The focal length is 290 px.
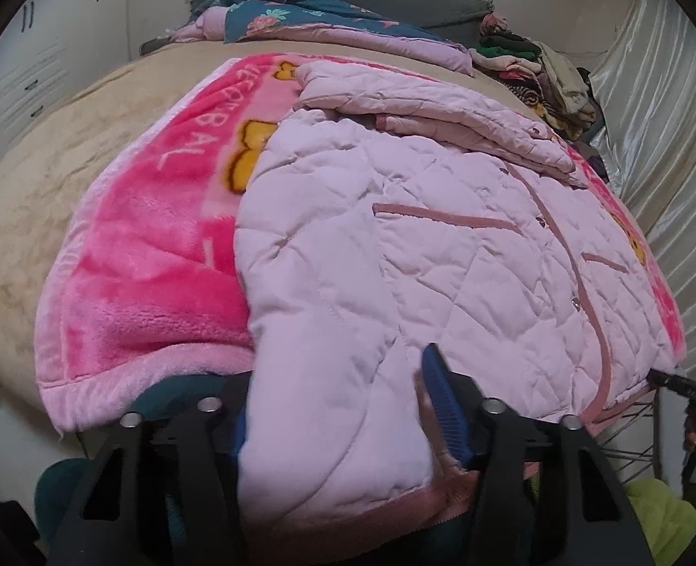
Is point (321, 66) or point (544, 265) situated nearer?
point (544, 265)

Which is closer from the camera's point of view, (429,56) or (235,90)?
(235,90)

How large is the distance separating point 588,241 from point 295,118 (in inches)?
14.89

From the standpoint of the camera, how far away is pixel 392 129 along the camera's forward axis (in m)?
0.298

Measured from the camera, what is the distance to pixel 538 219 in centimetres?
25.3

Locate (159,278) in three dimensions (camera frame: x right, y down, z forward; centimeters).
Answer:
(-12.6, -0.2, 16.0)

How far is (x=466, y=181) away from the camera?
0.251 m

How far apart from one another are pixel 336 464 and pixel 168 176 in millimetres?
268

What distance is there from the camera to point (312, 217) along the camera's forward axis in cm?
15.8

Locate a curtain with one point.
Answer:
(665, 139)

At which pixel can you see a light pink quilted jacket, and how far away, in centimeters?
(443, 245), 18.3 centimeters

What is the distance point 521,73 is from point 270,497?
2.091m

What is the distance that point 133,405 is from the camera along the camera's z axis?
11.4 cm

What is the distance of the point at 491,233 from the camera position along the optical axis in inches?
7.95

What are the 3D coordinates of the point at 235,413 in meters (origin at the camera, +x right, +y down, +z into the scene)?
(-0.034, 0.039, 0.074)

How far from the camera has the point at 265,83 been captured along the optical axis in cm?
41.2

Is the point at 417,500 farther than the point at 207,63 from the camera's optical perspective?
No

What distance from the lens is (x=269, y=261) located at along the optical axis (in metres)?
0.134

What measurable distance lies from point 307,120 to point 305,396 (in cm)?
27.8

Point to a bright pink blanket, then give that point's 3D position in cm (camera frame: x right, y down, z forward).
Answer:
(157,245), at (-14.9, -2.8, 18.4)
